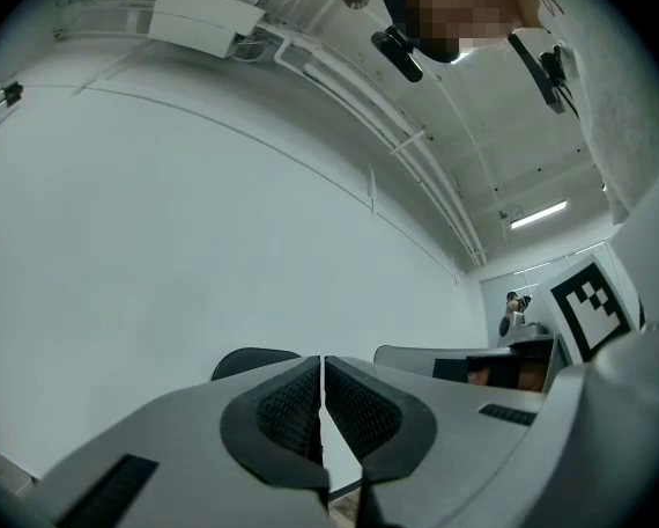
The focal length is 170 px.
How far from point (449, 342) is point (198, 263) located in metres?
2.64

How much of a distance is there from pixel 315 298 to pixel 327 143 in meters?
1.39

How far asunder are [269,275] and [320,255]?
1.062 feet

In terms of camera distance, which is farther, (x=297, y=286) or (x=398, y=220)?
(x=398, y=220)

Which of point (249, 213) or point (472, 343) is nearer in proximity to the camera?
point (249, 213)

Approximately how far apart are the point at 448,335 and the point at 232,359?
2404 mm

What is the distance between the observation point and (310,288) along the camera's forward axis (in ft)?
2.80

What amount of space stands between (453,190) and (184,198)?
256.4 cm

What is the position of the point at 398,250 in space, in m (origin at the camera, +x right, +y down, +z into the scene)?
(0.641, -0.127, 1.579)

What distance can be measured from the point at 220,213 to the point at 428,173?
210.2 cm

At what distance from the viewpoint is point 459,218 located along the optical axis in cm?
231.7

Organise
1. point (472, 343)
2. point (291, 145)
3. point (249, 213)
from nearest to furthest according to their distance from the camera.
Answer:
point (249, 213), point (291, 145), point (472, 343)

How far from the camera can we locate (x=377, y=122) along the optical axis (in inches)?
50.98

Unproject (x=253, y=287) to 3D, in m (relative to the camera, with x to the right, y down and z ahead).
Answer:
(-0.311, 0.096, 0.676)

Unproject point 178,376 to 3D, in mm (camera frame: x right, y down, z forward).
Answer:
(-499, 372, 397)

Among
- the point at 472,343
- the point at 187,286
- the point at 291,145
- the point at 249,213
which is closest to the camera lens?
the point at 187,286

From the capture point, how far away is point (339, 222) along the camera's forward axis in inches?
45.27

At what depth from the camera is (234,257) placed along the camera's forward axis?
2.162ft

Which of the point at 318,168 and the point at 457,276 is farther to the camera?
the point at 457,276

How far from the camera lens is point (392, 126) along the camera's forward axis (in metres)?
1.41

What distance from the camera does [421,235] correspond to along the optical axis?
6.954 feet

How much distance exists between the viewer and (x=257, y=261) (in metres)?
0.72

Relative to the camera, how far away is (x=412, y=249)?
5.951 feet
